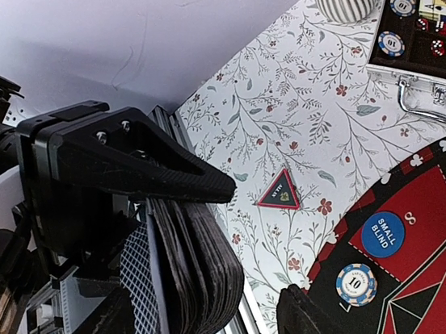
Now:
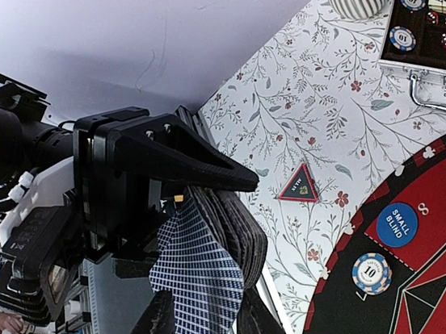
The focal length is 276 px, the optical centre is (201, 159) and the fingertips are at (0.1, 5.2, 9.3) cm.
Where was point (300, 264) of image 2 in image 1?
[280, 273]
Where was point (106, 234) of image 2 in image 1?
[63, 251]
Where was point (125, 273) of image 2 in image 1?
[89, 293]
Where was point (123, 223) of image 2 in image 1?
[82, 237]
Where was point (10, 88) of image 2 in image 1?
out of view
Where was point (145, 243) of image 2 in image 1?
[110, 257]
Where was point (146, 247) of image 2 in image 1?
[111, 263]
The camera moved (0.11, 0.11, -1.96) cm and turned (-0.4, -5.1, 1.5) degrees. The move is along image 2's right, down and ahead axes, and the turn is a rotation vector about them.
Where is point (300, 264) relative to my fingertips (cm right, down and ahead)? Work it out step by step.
Match in image 1: (280, 273)
Lens distortion: too large to triangulate
Estimated depth ≈ 31.4 cm
Right of the camera ≈ 12.4 cm
Down from the camera ≈ 13.2 cm
From the fingertips = (right, down, depth) − fingertips = (12.4, 13.2, 31.4) − (0.1, 5.2, 9.3) = (12.3, 8.0, 22.1) cm
Would the fingertips close on that exact spot? no
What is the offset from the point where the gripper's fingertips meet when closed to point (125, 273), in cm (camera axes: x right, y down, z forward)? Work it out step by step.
Match in image 1: (89, 293)
Lens distortion: too large to triangulate
Estimated depth ≈ 16.2 cm
Right of the camera ≈ -4.9 cm
Down from the camera ≈ 7.4 cm
From the fingertips = (right, down, depth) − fingertips = (-4.9, 7.4, 16.2) − (0.1, 5.2, 9.3) = (-5.0, 2.2, 6.9) cm
Would the fingertips close on that exact spot? no
